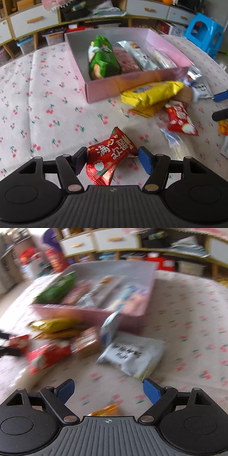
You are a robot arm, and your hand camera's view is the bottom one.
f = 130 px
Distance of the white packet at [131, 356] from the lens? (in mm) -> 165 mm.
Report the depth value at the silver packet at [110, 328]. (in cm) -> 17.2 cm.
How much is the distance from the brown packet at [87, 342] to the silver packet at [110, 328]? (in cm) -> 4.4 cm.
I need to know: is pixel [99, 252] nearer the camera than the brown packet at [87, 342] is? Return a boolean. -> False
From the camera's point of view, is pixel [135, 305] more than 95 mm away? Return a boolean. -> True
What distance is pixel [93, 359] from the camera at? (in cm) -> 19.6 cm.
